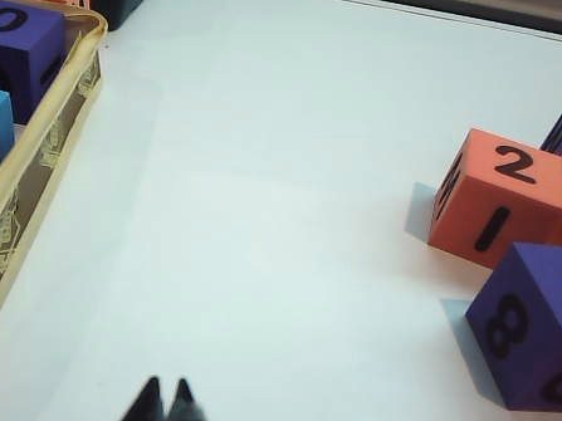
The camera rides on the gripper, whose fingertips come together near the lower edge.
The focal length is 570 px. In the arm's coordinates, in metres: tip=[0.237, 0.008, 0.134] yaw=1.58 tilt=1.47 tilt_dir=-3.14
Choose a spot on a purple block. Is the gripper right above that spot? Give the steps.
Purple block: at (539, 316)
Going straight down, the gripper lands: below the picture
Gap right in the picture: about 0.143 m
Gap up in the picture: about 0.098 m
Picture right, in the arm's axes = (cos(yaw), sin(yaw)) = (cos(1.58), sin(1.58)) = (-0.009, 1.000)
Picture up, in the arm's axes = (-sin(yaw), cos(yaw)) = (-1.000, -0.009)
Move = gap right * picture right + gap up * picture up = 0.143 * (-0.009, 1.000) + 0.098 * (-1.000, -0.009) = (-0.099, 0.142) m
Target = tip + move = (0.237, 0.008) + (-0.099, 0.142) = (0.138, 0.150) m
Distance to move = sqrt((-0.099)^2 + 0.142^2) = 0.173 m
Lined up (within 0.02 m)? 0.173 >= 0.02, so no
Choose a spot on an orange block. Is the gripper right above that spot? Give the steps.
Orange block: at (501, 196)
Going straight down, the gripper lands: below the picture
Gap right in the picture: about 0.154 m
Gap up in the picture: about 0.170 m
Picture right, in the arm's axes = (cos(yaw), sin(yaw)) = (cos(1.58), sin(1.58)) = (-0.009, 1.000)
Picture up, in the arm's axes = (-sin(yaw), cos(yaw)) = (-1.000, -0.009)
Move = gap right * picture right + gap up * picture up = 0.154 * (-0.009, 1.000) + 0.170 * (-1.000, -0.009) = (-0.171, 0.152) m
Target = tip + move = (0.237, 0.008) + (-0.171, 0.152) = (0.066, 0.160) m
Distance to move = sqrt((-0.171)^2 + 0.152^2) = 0.229 m
Lined up (within 0.02 m)? 0.229 >= 0.02, so no
